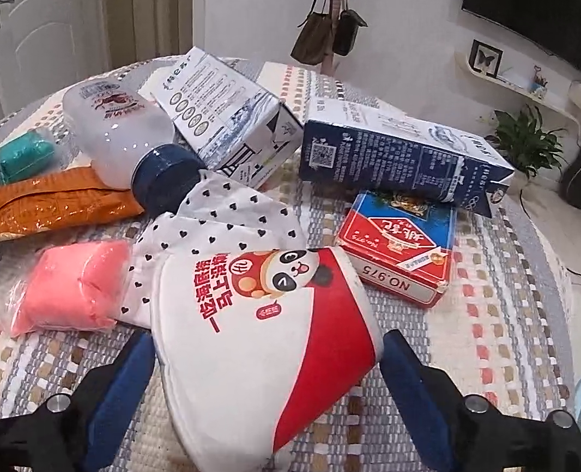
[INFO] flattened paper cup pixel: (272,331)
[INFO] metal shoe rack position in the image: metal shoe rack not found
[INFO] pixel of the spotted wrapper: (215,218)
